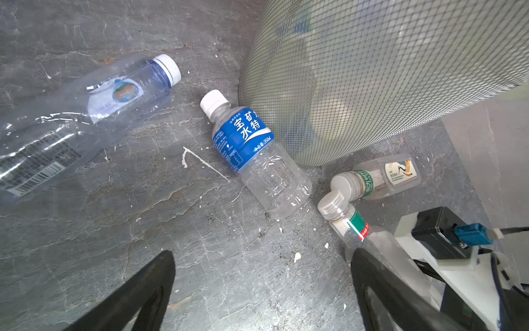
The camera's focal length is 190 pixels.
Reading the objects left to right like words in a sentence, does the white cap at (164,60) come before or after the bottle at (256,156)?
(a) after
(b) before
(b)
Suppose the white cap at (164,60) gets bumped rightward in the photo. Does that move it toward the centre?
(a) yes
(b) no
(a)
